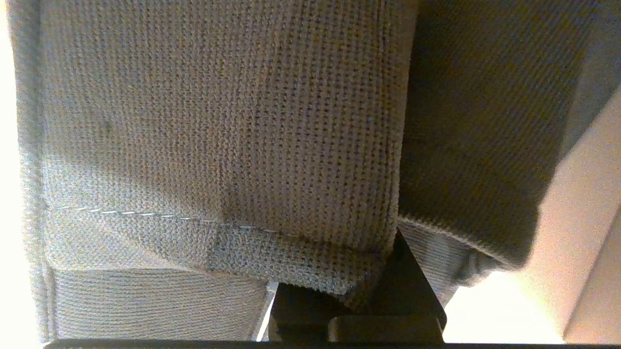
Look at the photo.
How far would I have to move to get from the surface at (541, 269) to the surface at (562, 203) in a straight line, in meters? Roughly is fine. It comes to 0.03 meters.
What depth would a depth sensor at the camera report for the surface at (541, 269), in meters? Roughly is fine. Roughly 0.16 meters.
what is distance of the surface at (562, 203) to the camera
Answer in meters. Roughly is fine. About 0.15 meters.
